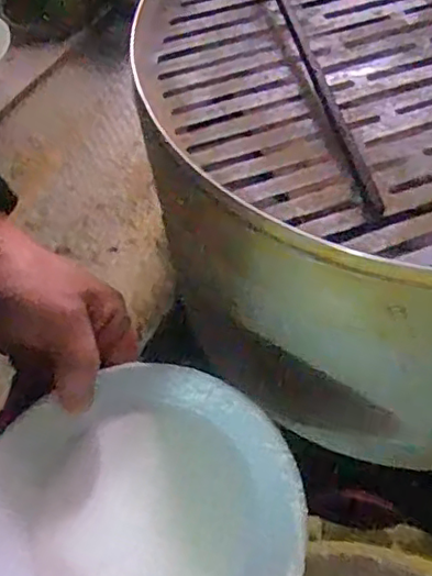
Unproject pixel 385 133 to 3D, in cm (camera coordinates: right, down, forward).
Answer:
(11.3, -10.4, 43.7)

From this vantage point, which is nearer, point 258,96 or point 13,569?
point 13,569

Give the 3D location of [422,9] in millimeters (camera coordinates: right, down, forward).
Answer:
(163, -220, 505)

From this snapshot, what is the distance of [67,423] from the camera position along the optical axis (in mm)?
429

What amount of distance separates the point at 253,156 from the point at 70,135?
1.450 ft

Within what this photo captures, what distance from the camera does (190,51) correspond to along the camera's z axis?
0.508m

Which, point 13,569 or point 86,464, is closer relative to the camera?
point 13,569

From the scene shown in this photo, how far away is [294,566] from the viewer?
373 mm

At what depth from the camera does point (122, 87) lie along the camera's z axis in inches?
33.79

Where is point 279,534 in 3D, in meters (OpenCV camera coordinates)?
(0.035, 0.132, 0.383)

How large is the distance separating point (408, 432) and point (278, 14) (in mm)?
332

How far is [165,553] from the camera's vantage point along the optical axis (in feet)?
1.306

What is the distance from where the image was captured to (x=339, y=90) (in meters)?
0.459

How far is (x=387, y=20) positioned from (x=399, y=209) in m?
0.193

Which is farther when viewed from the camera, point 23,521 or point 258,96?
point 258,96

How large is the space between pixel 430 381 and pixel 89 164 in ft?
1.644

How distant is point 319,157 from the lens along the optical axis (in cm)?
42.3

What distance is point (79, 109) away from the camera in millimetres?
846

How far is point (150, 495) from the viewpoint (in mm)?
415

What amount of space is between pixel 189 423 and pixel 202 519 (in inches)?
2.16

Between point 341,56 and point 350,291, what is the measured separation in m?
0.200
